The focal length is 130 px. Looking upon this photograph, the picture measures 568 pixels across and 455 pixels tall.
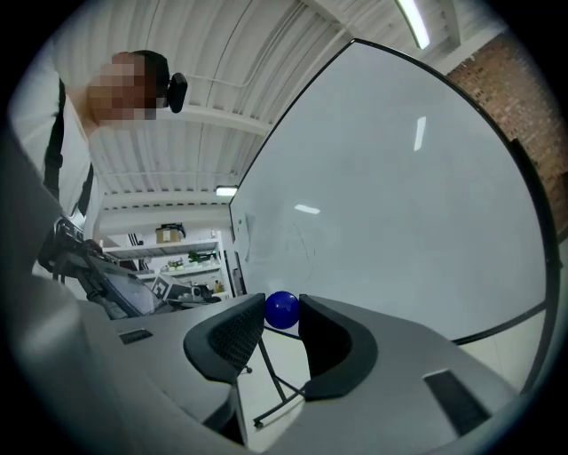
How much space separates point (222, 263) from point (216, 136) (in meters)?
2.01

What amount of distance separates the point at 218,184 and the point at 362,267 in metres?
2.88

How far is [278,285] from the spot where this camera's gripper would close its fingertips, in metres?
0.53

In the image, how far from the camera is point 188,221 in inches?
106.26

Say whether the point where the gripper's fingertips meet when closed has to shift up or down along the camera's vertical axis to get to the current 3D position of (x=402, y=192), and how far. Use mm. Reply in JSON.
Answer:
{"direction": "up", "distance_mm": 126}

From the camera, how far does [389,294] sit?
25.3cm

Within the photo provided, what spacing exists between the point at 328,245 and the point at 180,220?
10.822 feet

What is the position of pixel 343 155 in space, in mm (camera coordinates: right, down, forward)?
(171, -199, 340)

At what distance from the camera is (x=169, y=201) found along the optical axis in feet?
7.33

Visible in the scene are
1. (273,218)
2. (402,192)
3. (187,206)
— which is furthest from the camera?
(187,206)

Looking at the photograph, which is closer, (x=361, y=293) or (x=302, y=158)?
(x=361, y=293)

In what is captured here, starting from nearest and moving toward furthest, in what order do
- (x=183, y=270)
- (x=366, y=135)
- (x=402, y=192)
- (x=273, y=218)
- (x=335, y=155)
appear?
(x=402, y=192) < (x=366, y=135) < (x=335, y=155) < (x=273, y=218) < (x=183, y=270)

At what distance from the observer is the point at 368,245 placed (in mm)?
300

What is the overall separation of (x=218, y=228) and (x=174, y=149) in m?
2.15

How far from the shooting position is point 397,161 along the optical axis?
0.23 metres

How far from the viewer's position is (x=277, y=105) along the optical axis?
1.44 meters

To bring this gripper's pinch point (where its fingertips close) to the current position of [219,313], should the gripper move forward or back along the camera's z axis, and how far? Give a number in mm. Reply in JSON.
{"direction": "back", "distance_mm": 43}

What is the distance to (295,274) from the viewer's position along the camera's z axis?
1.645 ft

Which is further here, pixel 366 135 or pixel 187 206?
pixel 187 206

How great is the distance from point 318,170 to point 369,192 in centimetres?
18.3

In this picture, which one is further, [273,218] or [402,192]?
[273,218]

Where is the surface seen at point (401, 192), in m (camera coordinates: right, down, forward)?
(0.263, -0.073, 0.235)

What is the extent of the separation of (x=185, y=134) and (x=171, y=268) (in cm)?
203.5

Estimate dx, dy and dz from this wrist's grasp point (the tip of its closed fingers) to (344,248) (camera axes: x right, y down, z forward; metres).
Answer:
(0.179, 0.011, 0.245)

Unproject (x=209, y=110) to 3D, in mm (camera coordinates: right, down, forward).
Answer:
(-878, -1370, 1178)

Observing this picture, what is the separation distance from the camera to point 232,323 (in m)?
0.06

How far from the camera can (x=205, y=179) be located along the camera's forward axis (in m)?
2.31
